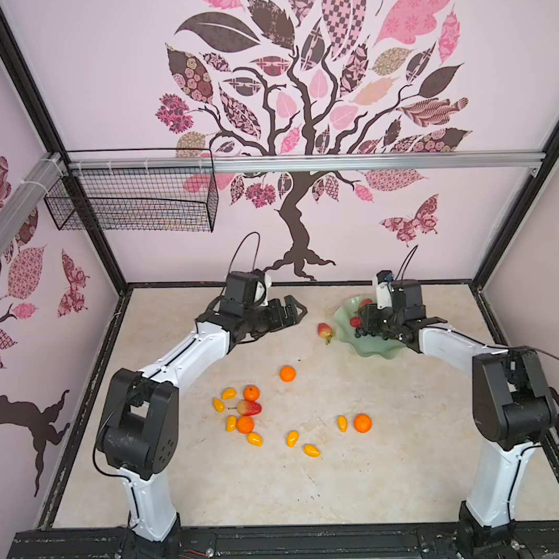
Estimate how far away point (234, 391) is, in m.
0.979
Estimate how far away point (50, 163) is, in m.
0.856
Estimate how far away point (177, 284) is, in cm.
125.5
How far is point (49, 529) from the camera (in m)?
0.806
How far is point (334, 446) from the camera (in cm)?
89.8
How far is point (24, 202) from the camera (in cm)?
76.4
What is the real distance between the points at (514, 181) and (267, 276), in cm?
75.7
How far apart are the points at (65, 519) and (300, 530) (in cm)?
49.9
